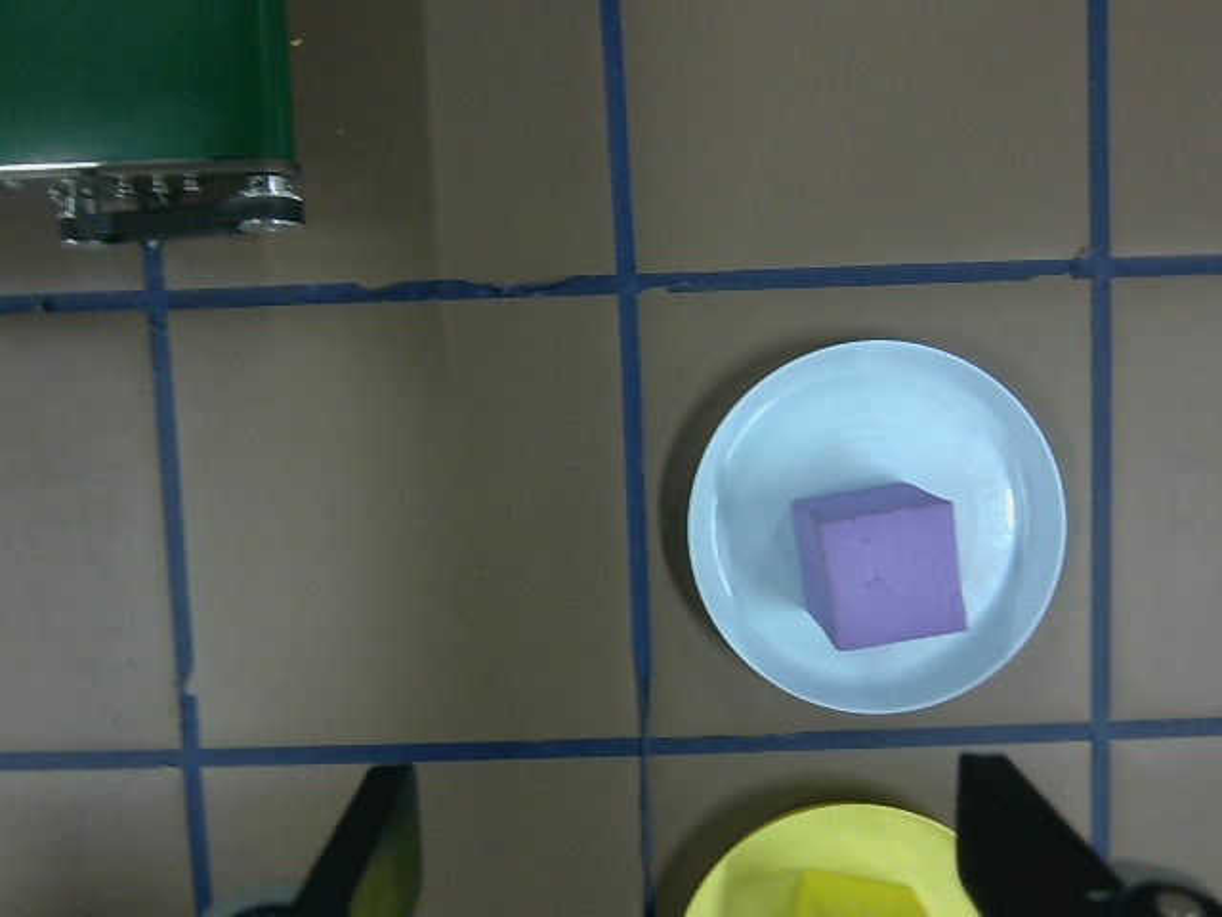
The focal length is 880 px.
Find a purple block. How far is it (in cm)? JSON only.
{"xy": [877, 564], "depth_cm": 40.3}
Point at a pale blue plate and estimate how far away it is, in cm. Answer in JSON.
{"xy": [764, 478], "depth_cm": 45.2}
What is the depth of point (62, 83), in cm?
38.0
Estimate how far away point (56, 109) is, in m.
0.381
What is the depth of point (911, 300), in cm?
44.8
